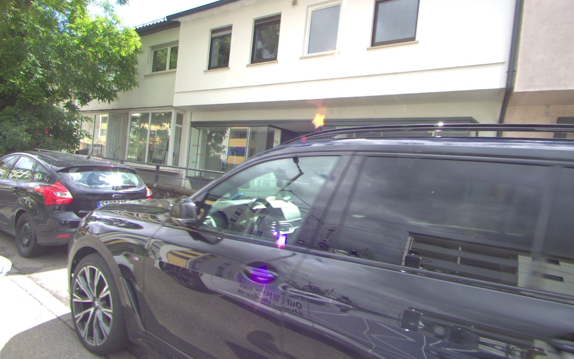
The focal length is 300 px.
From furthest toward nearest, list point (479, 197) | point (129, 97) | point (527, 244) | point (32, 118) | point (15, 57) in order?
point (129, 97), point (32, 118), point (15, 57), point (527, 244), point (479, 197)

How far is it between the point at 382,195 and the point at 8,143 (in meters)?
11.5

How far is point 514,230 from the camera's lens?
3.91 ft

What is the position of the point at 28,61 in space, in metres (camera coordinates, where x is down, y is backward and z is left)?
(-3.61, -8.78, 7.72)

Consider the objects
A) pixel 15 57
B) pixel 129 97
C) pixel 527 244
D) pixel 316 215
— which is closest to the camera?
pixel 527 244

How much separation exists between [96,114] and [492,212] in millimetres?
17223

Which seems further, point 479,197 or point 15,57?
point 15,57

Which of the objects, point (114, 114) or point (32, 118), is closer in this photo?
point (32, 118)

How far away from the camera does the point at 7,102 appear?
9.51 metres

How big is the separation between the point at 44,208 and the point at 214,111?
25.6 ft

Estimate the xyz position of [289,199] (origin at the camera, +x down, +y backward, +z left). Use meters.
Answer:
(0.13, -3.38, -0.01)

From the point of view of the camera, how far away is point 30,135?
8970mm

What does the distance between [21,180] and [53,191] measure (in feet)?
2.42

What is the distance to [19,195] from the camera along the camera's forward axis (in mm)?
4311

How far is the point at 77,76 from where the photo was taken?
10.3 meters

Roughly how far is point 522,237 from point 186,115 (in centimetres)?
1224

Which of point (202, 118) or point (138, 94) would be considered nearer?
point (202, 118)

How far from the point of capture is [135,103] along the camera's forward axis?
13.8 m

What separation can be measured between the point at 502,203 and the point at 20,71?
12.0m

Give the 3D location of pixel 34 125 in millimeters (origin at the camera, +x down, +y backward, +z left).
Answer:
(-1755, -8737, 7522)

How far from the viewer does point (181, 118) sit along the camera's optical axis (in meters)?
11.9

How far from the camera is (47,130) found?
10974mm

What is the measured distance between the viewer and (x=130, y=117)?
13.1m
